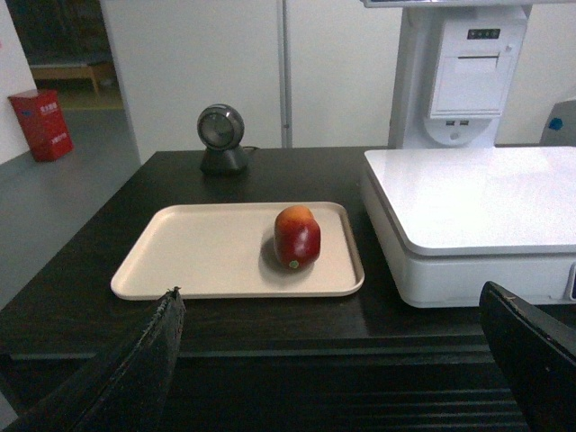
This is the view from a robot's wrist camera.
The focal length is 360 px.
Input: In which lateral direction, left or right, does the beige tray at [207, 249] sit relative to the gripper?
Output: Left
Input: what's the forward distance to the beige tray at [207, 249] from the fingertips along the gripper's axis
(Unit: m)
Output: 0.336 meters
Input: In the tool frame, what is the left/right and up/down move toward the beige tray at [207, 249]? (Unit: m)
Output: 0.130 meters to the left / 0.215 meters down
